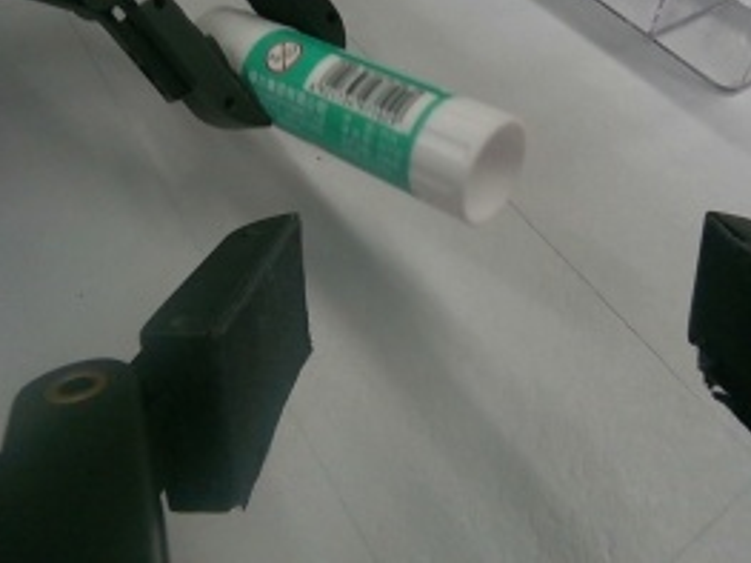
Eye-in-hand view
Find the depth of the glue stick at pixel column 435, row 141.
13 cm.
What does the glue stick at pixel column 435, row 141 measure across?
2 cm or so.
